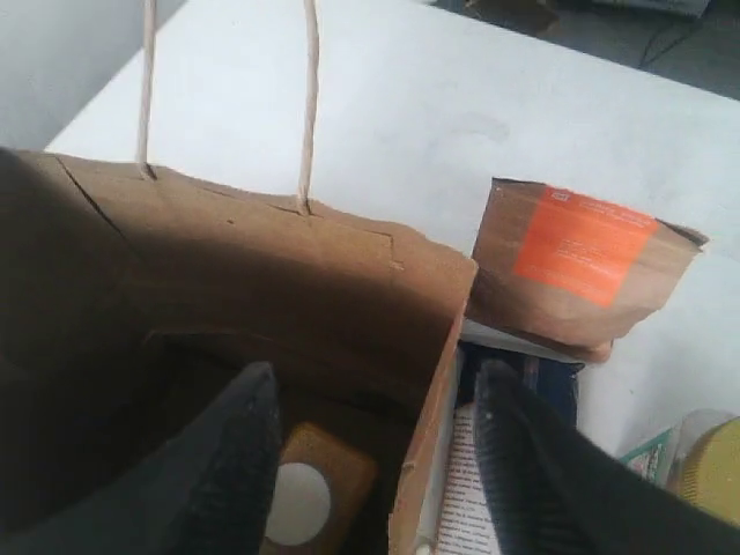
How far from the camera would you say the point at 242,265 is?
296mm

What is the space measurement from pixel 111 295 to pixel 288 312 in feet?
0.373

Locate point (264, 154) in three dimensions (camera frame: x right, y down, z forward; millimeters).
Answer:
(-106, -98, 577)

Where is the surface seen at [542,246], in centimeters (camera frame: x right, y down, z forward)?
(11.6, -0.3, 37.8)

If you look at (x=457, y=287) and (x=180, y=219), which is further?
(x=180, y=219)

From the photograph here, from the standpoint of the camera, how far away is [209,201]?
0.248 metres

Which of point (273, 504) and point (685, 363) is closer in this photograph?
point (273, 504)

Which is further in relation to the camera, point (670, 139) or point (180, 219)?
point (670, 139)

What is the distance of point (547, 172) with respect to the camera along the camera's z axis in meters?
0.561

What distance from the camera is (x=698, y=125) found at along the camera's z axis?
58.5cm

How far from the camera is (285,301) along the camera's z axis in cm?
32.0

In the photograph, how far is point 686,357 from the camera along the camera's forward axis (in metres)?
0.460

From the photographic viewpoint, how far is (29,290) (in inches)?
11.35

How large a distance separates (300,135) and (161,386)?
283 mm

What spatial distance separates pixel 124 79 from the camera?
64.3 cm

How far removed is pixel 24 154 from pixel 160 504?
226mm

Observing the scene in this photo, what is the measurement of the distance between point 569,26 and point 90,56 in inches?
59.54

